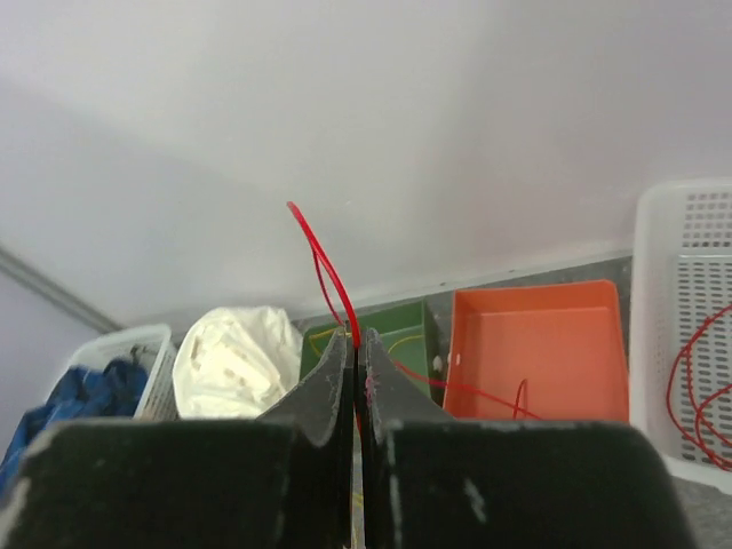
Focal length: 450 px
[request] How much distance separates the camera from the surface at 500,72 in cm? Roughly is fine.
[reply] 46
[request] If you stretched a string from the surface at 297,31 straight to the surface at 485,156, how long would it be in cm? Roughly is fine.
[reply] 25
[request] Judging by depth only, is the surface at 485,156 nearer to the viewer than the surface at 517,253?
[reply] yes
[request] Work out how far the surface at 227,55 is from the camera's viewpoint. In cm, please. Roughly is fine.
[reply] 47
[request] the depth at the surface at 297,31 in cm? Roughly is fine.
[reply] 44
